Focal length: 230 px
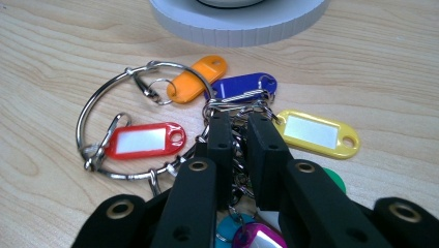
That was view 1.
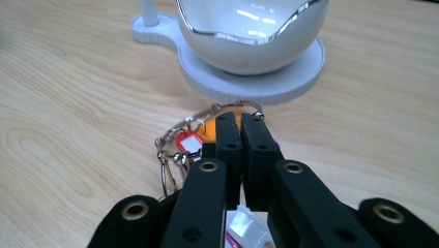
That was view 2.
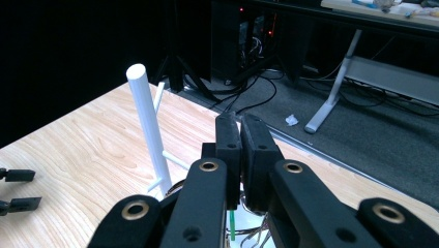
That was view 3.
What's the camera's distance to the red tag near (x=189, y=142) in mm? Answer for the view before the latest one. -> 194
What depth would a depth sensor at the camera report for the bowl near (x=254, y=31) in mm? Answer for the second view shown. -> 252
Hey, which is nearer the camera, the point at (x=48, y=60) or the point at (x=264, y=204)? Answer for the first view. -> point at (x=264, y=204)
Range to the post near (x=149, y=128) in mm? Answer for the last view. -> 274
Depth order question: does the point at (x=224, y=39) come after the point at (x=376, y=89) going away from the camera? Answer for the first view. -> Yes.
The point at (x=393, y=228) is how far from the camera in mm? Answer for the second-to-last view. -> 51
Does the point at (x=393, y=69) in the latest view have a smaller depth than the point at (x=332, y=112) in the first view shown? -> No.
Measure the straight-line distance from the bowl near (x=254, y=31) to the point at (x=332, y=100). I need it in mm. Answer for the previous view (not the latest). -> 113
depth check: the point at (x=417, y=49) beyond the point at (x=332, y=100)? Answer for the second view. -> Yes.
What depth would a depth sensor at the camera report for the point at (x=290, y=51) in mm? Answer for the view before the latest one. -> 183
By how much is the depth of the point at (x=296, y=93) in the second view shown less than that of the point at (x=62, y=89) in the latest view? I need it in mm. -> 794
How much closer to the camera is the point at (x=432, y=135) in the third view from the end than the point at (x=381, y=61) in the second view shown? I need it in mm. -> 134
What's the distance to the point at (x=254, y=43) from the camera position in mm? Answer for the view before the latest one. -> 172
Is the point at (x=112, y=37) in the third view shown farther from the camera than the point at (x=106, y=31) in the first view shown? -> Yes.
